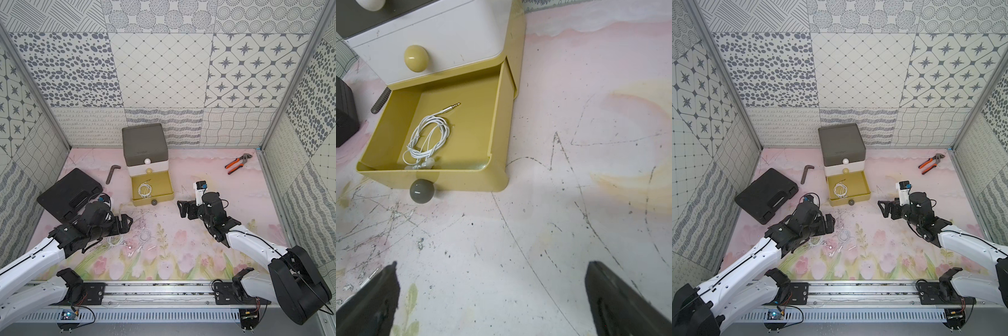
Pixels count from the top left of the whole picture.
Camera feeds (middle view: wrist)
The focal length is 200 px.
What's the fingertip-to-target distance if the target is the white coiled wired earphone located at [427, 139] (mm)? The fingertips are 268mm from the white coiled wired earphone located at [427, 139].
